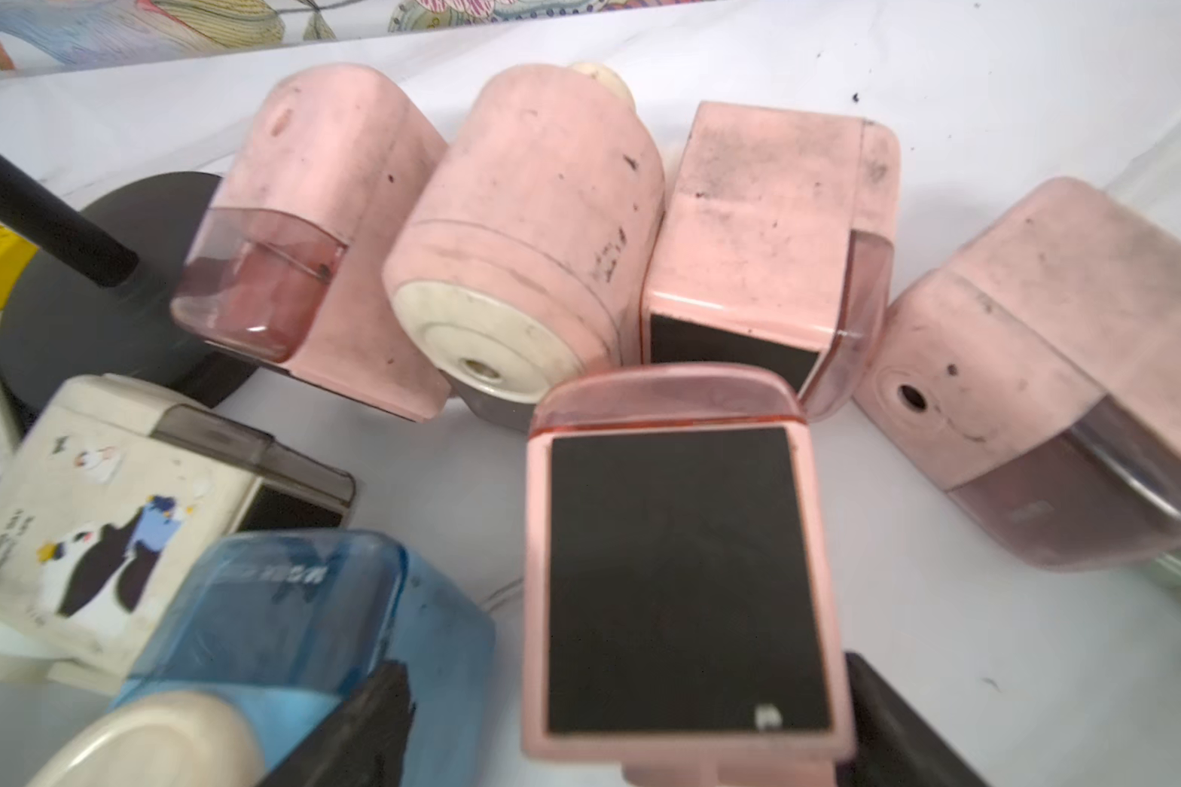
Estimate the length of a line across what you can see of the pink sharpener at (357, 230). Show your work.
Actual span ≈ 7.2 cm
Edges: (296, 376), (411, 102)
Apparent span = sqrt((411 - 296)^2 + (376 - 102)^2) = 297 px
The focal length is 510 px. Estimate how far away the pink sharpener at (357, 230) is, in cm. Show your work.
Distance from the camera = focal length * actual span / apparent span = 510 * 7.2 / 297 = 12.4 cm
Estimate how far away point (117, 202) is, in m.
0.199
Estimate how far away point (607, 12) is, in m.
0.251
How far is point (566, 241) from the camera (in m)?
0.101
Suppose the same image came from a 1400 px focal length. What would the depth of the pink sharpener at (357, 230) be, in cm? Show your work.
Distance from the camera = focal length * actual span / apparent span = 1400 * 7.2 / 297 = 33.9 cm
